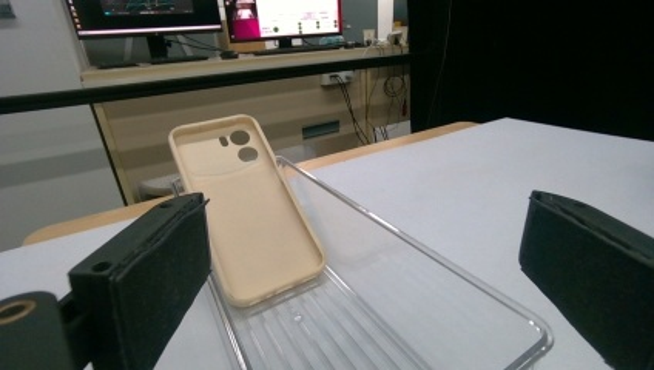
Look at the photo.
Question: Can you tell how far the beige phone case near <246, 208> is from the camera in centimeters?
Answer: 27.8 cm

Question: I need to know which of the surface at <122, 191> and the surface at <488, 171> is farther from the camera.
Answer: the surface at <122, 191>

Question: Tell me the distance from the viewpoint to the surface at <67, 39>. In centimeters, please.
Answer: 108.1 cm

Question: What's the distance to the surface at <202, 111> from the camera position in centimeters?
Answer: 138.0 cm

